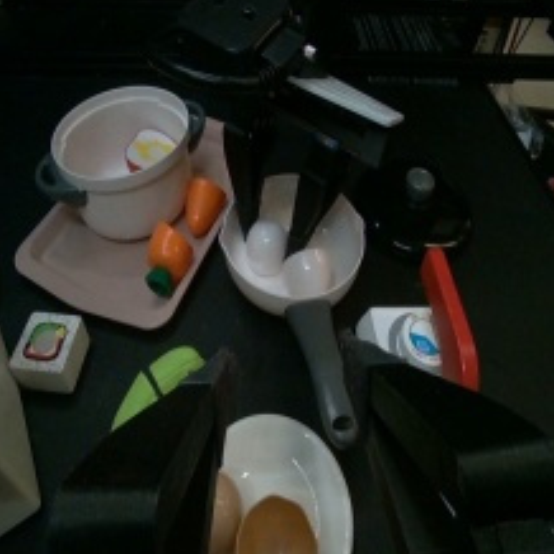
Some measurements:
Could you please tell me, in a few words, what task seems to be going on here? Handling toy food and cookware
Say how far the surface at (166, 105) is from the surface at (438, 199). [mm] 282
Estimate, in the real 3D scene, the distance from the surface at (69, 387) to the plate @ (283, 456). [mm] 160
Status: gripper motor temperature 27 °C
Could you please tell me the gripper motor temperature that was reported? 27 °C
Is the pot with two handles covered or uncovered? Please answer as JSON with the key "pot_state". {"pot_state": "uncovered"}
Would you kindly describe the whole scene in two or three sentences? Toy kitchen items are spread over a dark surface, with black robot grippers reaching in. A light-coloured pot and two orange carrot-like pieces rest on a pinkish tray, beside a white pan with a grey handle that holds two white egg-like pieces. Nearby are a green toy piece, a small white block with a picture on it, a red object, a black lid and a white bowl with brownish pieces in it.
